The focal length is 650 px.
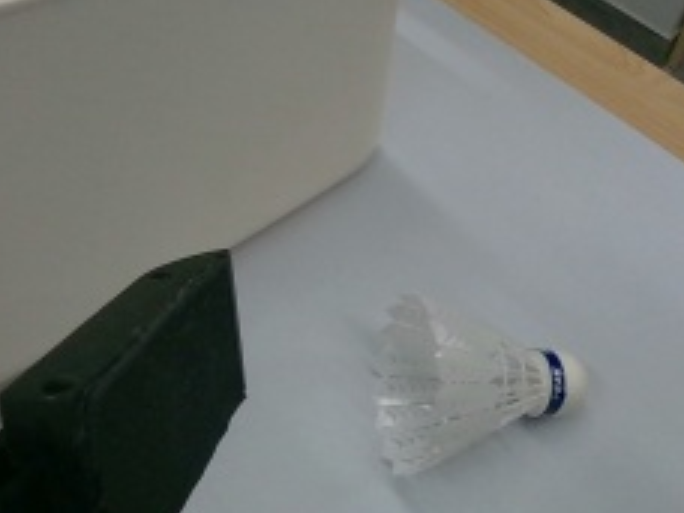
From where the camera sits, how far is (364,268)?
0.969ft

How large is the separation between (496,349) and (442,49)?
0.736 feet

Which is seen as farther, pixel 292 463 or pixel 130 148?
pixel 292 463

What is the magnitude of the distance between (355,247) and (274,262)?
3.7cm

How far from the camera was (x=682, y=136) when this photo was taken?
0.38m

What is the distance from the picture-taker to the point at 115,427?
0.07m

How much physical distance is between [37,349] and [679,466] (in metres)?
0.25

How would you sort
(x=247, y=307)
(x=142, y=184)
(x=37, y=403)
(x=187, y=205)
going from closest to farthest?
1. (x=37, y=403)
2. (x=142, y=184)
3. (x=187, y=205)
4. (x=247, y=307)

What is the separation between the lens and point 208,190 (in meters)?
0.26

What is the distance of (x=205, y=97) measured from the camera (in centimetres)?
22.0

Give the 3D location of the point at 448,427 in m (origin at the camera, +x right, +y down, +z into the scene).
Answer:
(0.040, 0.063, 0.238)

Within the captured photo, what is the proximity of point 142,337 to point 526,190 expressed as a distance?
27.8 cm

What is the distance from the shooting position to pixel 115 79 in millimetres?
194

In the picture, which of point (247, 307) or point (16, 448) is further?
point (247, 307)

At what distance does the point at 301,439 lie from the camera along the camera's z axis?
0.25 meters

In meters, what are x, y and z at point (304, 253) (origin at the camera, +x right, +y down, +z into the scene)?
(-0.015, -0.002, 0.300)

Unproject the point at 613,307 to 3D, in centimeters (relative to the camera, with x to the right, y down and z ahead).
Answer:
(12.4, 2.4, 28.3)

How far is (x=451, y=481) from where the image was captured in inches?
9.41

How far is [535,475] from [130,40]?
199 mm

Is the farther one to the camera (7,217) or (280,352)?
(280,352)

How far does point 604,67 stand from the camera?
0.41 meters

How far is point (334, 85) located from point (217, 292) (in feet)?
0.60

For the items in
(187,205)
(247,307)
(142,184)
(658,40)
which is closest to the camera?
(142,184)
